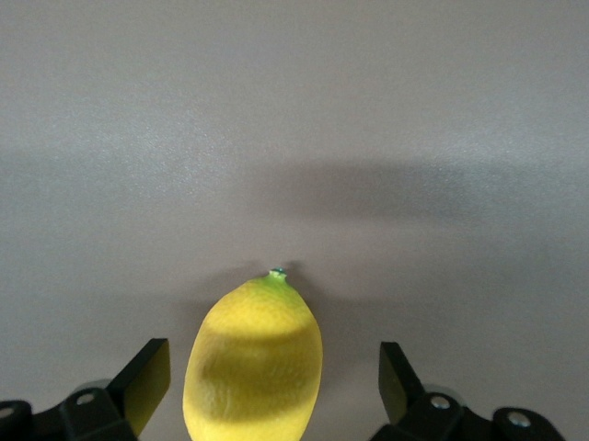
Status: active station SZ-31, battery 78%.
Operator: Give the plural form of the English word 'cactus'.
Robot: The plural of 'cactus' is 'cacti' or 'cactuses'.
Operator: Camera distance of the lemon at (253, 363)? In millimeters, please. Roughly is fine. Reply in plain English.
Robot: The depth is 143 millimeters.
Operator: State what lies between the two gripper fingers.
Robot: A lemon lies between the two gripper fingers.
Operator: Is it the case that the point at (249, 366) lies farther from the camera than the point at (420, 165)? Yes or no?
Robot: No
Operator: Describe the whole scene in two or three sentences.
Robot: A yellow lemon with a greenish tip rests on a plain grey surface. Two dark gripper fingers reach in from the lower left and lower right, and soft shadows fall across the fruit and the surface.
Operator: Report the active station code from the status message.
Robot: The active station code is SZ-31.
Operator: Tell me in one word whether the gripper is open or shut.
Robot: Open
